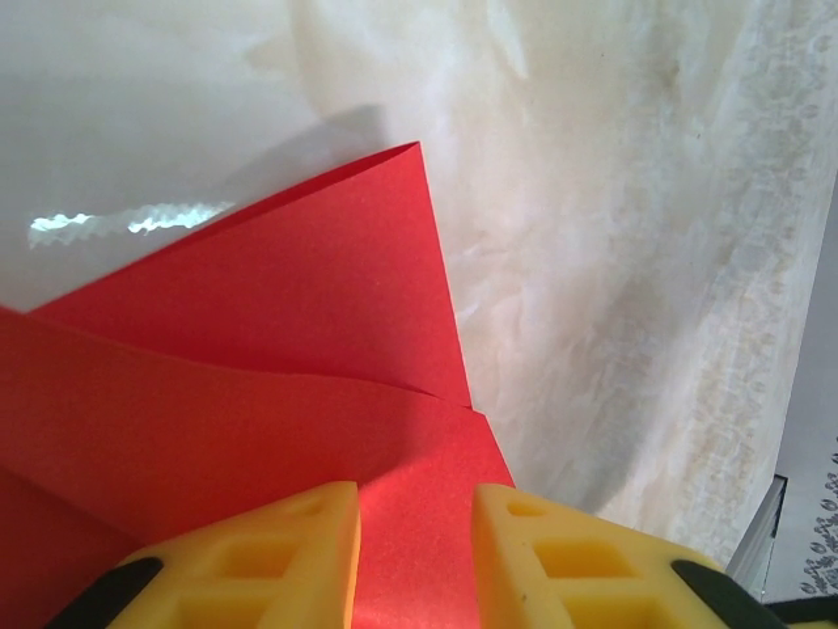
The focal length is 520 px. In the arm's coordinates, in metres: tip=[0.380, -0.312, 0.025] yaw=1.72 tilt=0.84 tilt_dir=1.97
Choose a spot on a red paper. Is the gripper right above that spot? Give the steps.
Red paper: pixel (321, 281)
Spot straight below the gripper: (388, 491)
Gap right in the image ≈ -0.013 m
Gap up in the image ≈ 0.042 m
Image right, in the arm's axes = (cos(yaw), sin(yaw)) = (cos(1.72), sin(1.72)) = (-0.149, 0.989)
Image up, in the arm's axes = (-sin(yaw), cos(yaw)) = (-0.989, -0.149)
Move = gap right × image right + gap up × image up = -0.013 × (-0.149, 0.989) + 0.042 × (-0.989, -0.149) = (-0.040, -0.019) m
Target = tip + move = (0.380, -0.312) + (-0.040, -0.019) = (0.340, -0.331) m
Length of the move = √((-0.040)² + (-0.019)²) = 0.044 m
Lined up (within 0.02 m)? 0.044 ≥ 0.02, so no
